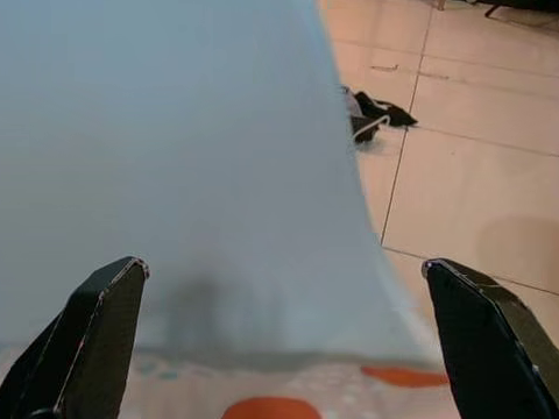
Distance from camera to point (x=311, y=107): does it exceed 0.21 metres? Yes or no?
yes

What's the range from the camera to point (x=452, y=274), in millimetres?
It's roughly 105 millimetres from the lens.

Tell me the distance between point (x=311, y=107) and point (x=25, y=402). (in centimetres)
I get 30.6 centimetres.

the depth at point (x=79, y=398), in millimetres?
Approximately 72 millimetres.

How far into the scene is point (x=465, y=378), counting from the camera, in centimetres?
Estimated at 9.4 centimetres.

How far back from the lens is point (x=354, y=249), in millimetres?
Somewhere near 402 millimetres.

